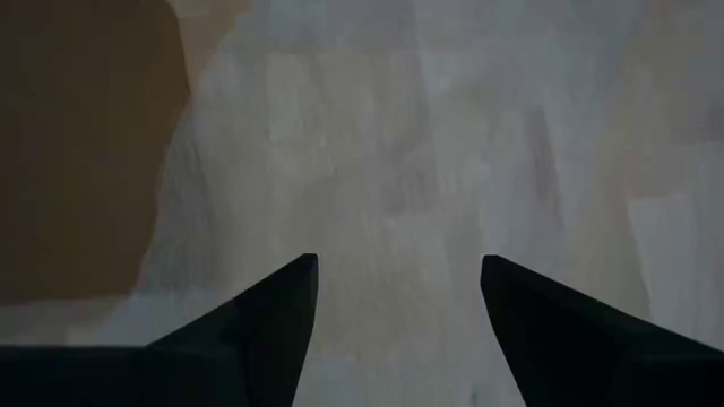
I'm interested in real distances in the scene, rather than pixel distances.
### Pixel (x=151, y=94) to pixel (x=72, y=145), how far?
Approx. 3.0 inches.

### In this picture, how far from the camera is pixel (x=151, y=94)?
Approx. 12.0 inches.

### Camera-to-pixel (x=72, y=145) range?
Approx. 11.9 inches.

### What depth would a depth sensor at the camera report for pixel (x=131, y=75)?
Approx. 12.0 inches.

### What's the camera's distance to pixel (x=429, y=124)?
Approx. 11.1 inches.

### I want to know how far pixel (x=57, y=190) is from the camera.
Approx. 11.8 inches.

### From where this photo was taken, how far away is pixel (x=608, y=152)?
Approx. 10.4 inches.

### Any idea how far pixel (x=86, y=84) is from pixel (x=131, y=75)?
Approx. 1.6 inches.

